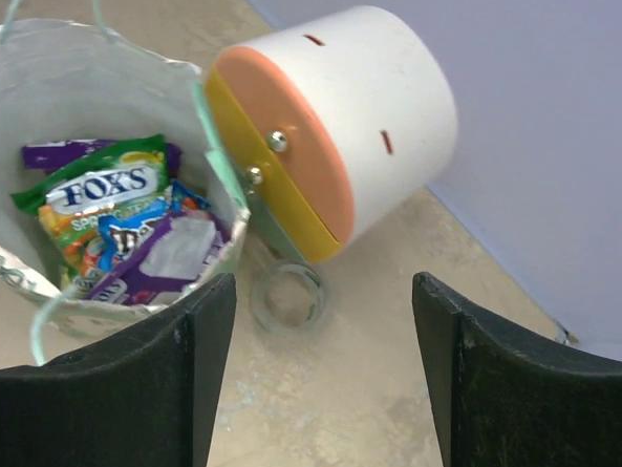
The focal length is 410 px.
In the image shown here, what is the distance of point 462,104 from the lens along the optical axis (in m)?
0.551

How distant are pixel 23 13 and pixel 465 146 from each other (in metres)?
0.615

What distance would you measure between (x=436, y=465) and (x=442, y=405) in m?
0.530

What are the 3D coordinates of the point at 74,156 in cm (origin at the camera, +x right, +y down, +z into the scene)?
(-21.4, -7.0, 38.0)

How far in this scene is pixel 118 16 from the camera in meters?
0.580

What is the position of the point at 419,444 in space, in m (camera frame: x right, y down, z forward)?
(0.147, 0.287, 0.549)

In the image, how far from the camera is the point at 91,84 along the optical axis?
353mm

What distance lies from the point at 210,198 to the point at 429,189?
1.287 ft

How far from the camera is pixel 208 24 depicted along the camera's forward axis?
2.053 feet

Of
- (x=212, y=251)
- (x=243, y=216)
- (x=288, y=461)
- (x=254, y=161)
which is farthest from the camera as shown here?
(x=288, y=461)

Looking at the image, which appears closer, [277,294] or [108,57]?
[108,57]

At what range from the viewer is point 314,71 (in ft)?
1.149

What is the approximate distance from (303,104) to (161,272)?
0.607ft

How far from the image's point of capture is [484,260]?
677mm

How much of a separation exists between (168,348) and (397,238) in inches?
22.34

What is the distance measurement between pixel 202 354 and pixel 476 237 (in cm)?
65.2

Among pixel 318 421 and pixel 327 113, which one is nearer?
pixel 327 113

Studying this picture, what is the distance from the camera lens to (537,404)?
6.1 centimetres

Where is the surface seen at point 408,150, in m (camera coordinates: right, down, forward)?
(0.092, -0.078, 0.387)

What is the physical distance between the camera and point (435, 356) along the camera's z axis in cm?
11.8

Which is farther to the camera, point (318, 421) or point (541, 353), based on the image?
point (318, 421)

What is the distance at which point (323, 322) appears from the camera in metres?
0.555

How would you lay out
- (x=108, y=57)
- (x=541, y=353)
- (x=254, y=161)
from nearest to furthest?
(x=541, y=353) < (x=108, y=57) < (x=254, y=161)
